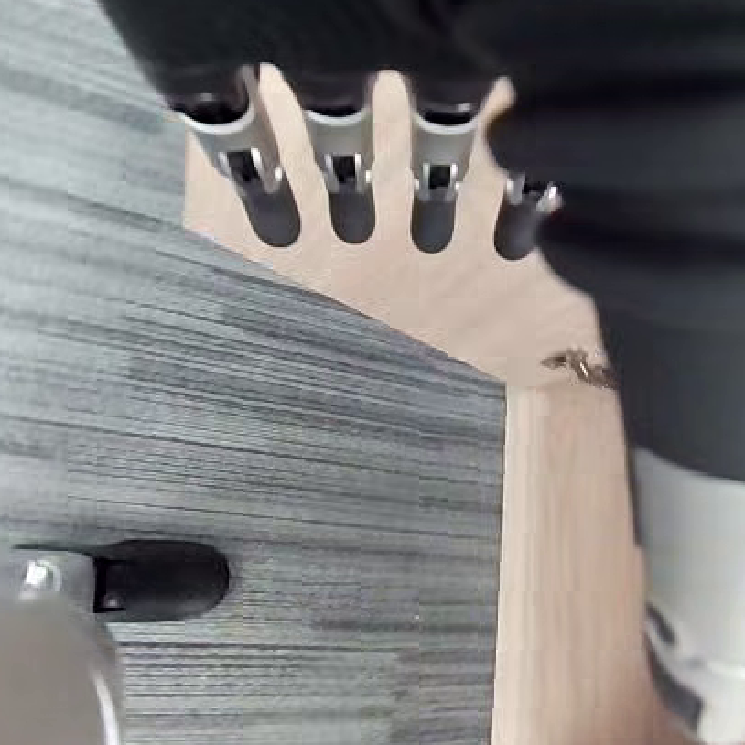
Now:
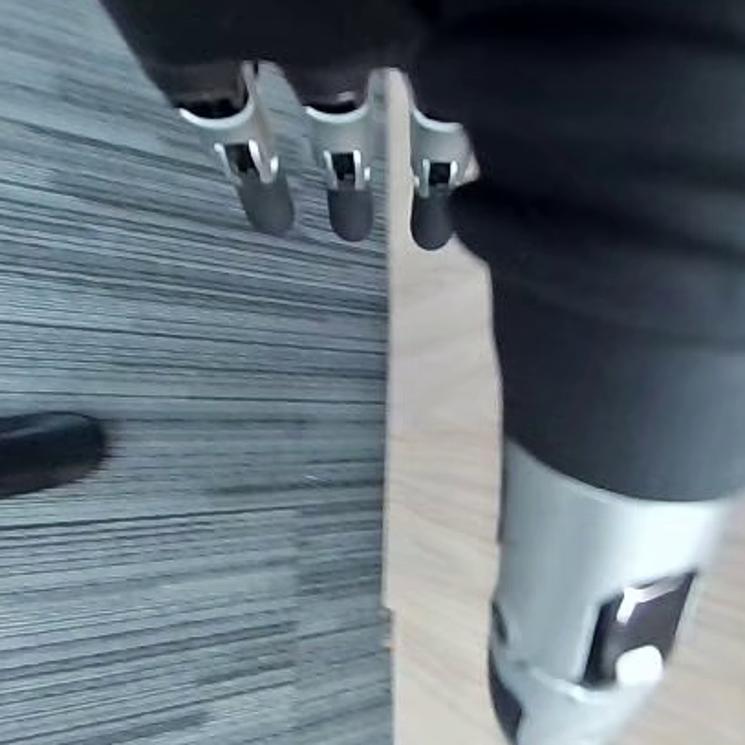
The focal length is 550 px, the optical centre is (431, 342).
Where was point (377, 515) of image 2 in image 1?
[481, 667]
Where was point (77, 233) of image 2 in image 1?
[236, 360]
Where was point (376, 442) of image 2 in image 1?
[483, 582]
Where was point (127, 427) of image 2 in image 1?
[252, 548]
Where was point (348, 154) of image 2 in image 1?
on the gripper
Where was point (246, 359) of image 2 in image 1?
[366, 486]
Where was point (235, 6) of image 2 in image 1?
on the gripper
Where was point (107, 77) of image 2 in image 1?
hidden
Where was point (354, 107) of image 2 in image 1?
on the gripper
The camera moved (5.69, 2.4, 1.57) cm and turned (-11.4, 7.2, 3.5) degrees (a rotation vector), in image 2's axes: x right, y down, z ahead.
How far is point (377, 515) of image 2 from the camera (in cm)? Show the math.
In image 1: (481, 667)
Lens distortion: small
With the camera's turn undone = (481, 667) rotated by (11.4, -7.2, -3.5) degrees = (425, 531)
Shift in x = 425 - 377 = 48 px
Pixels from centre = 425 - 431 = -6 px
Depth = (focal length * move right - pixels from centre * move ahead) / shift = (550 * 5.69 - (-6) * 1.57) / 48 = (3129.5 - (-9.42)) / 48 = 3138.92 / 48 = 65.4 cm
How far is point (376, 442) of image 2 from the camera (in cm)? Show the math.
In image 1: (483, 582)
Lens distortion: small
With the camera's turn undone = (483, 582) rotated by (11.4, -7.2, -3.5) degrees = (423, 458)
Shift in x = 423 - 376 = 47 px
Pixels from centre = 423 - 431 = -8 px
Depth = (focal length * move right - pixels from centre * move ahead) / shift = (550 * 5.69 - (-8) * 1.57) / 47 = (3129.5 - (-12.56)) / 47 = 3142.06 / 47 = 66.9 cm
